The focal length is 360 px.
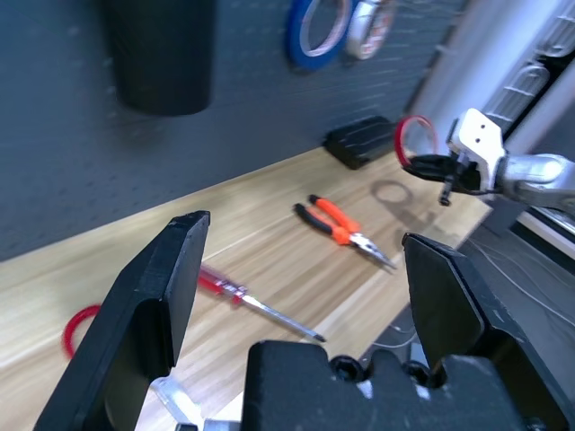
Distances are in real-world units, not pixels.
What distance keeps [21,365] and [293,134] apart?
0.42 m

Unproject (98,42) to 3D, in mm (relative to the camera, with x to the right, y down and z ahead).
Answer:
(-144, -134, 269)

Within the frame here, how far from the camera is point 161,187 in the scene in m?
0.40

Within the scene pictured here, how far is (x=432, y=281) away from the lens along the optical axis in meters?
0.10

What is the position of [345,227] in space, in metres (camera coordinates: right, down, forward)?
(0.076, 0.013, 0.467)

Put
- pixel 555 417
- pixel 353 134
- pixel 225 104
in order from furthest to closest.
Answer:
pixel 353 134
pixel 225 104
pixel 555 417

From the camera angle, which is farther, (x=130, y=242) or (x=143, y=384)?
(x=130, y=242)

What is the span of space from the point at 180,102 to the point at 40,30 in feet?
0.37

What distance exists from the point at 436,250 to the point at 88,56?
0.947 ft

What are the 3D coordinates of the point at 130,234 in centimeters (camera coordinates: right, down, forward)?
(-17.5, 1.9, 39.7)

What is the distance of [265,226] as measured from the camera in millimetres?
448

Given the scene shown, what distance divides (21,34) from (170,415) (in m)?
0.29

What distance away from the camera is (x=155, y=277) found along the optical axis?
0.09 metres

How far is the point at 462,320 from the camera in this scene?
0.09 metres

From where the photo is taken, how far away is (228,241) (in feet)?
1.38

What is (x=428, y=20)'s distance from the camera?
2.204 feet

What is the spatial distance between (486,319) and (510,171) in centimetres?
41.9

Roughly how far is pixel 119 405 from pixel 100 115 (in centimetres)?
29.2

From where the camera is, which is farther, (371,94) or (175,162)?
(371,94)

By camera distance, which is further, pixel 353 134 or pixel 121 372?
pixel 353 134

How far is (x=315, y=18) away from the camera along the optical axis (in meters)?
0.43

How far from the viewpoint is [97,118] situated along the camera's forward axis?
0.30 m

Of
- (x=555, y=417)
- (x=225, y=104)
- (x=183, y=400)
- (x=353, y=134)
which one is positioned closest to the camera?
(x=555, y=417)
